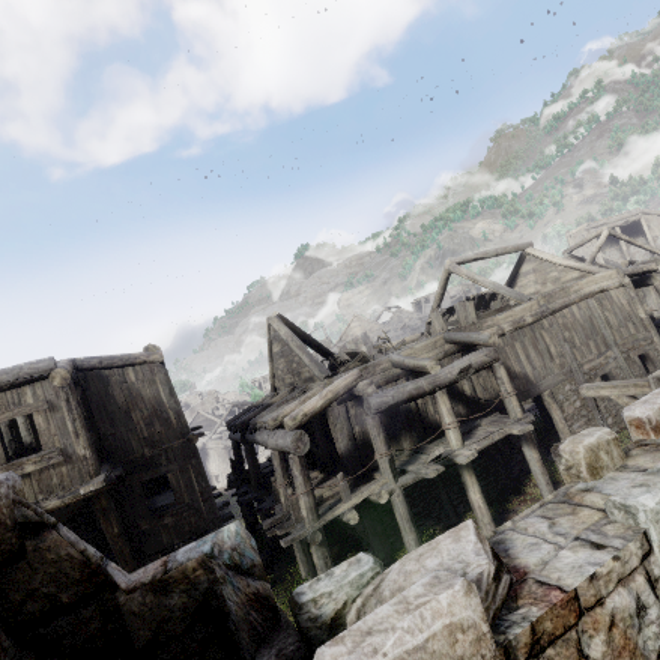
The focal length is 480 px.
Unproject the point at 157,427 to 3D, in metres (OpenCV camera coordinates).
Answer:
(-4.91, 2.79, 14.33)

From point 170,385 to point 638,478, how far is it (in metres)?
13.7

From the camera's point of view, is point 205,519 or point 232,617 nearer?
point 232,617

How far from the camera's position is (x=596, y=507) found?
274 cm

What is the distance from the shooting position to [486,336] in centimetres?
1484

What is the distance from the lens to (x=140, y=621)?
7.09 ft

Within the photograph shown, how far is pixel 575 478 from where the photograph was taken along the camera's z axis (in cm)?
315

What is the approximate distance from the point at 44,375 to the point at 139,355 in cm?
306

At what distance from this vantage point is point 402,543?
587 inches

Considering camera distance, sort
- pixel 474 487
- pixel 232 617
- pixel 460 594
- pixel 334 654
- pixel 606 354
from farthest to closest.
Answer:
pixel 606 354 → pixel 474 487 → pixel 232 617 → pixel 460 594 → pixel 334 654

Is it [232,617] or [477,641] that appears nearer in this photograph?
[477,641]

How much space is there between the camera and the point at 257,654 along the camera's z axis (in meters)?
2.23

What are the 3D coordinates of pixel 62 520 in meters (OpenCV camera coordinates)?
(-6.05, 4.34, 11.63)

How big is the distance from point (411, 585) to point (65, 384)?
456 inches

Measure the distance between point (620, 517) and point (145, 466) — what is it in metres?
13.8

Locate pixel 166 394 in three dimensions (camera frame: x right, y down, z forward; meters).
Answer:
(-4.77, 1.89, 14.64)

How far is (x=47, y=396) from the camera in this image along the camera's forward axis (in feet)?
38.2

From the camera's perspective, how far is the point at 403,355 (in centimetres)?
1636

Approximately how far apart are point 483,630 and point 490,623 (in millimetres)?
151

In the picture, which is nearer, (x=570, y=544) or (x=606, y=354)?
(x=570, y=544)

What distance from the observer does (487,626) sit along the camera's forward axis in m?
1.91

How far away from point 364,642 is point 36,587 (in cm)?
131

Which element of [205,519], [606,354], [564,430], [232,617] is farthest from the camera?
[606,354]
